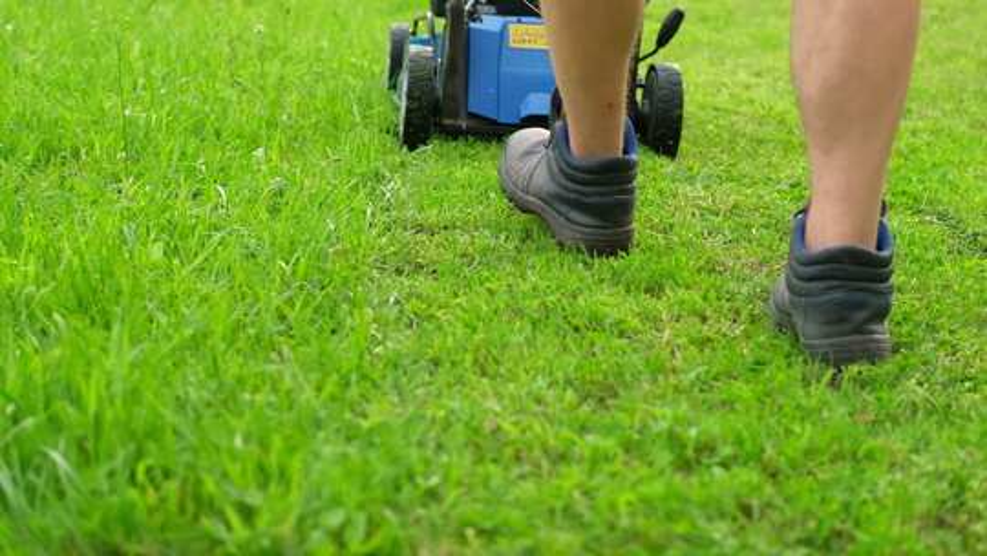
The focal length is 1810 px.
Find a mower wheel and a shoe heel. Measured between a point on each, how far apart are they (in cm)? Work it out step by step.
Mower wheel: pixel (417, 97), depth ≈ 274.9 cm
Shoe heel: pixel (850, 350), depth ≈ 181.8 cm
Offset across the image ≈ 58.8 cm
Depth offset = 274.9 − 181.8 = 93.1 cm
Total distance = √(offset across the image² + depth offset²) = √(58.8² + 93.1²) = 110.1 cm
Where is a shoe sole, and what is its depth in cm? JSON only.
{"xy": [567, 227], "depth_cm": 213.7}
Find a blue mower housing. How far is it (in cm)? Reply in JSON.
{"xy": [509, 70], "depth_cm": 291.1}
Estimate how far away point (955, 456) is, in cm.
165.9
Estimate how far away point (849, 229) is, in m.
1.81
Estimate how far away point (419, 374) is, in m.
1.75
